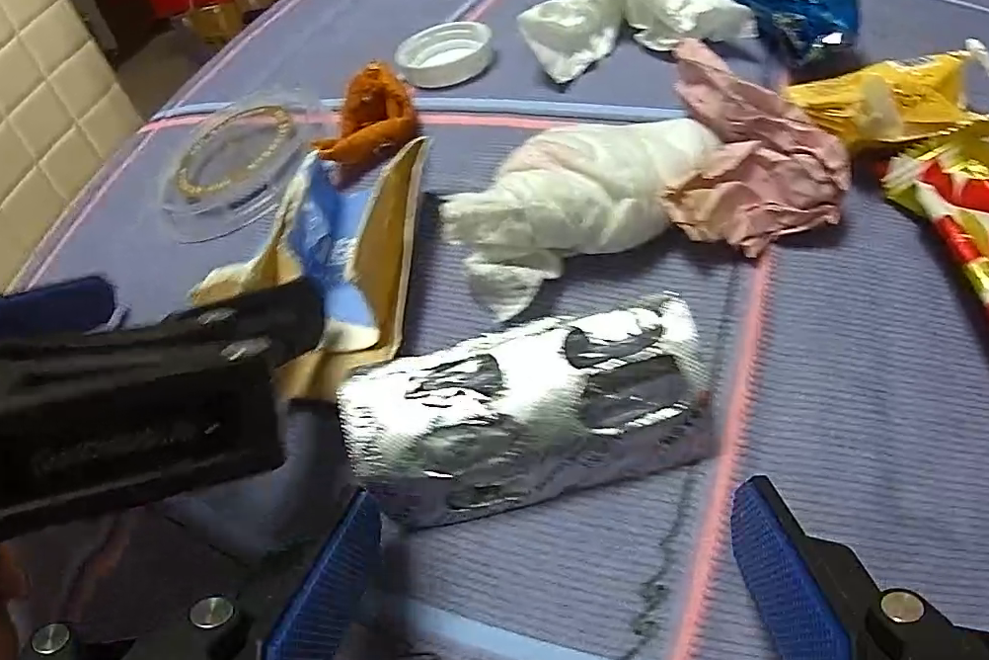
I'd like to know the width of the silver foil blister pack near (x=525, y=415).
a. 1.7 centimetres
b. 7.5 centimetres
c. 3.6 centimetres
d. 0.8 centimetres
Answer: c.
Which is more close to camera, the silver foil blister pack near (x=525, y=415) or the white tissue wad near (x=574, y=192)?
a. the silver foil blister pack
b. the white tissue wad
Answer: a.
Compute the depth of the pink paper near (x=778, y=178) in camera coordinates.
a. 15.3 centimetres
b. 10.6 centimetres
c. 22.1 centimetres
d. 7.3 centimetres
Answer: a.
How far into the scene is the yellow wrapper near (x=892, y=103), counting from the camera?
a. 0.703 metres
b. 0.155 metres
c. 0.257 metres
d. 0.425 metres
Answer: b.
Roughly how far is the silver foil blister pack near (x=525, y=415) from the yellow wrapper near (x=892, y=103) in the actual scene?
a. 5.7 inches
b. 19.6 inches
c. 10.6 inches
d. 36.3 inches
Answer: a.
